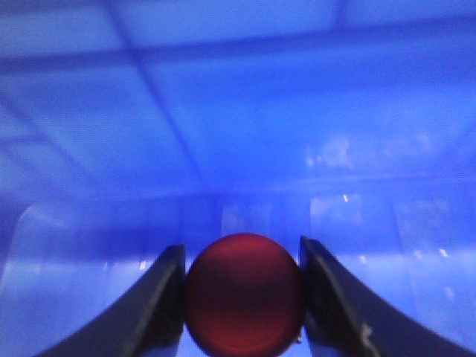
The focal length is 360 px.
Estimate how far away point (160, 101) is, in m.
0.137
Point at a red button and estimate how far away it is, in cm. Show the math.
Location: (245, 308)
Edge pixels: (184, 295), (303, 295)
Size in pixels = 303 - 184 = 119 px
True size ≈ 3.4 cm
Distance = focal length * true size / size in pixels = 360 * 3.4 / 119 = 10.3 cm
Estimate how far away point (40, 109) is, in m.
0.141
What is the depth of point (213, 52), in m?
0.116
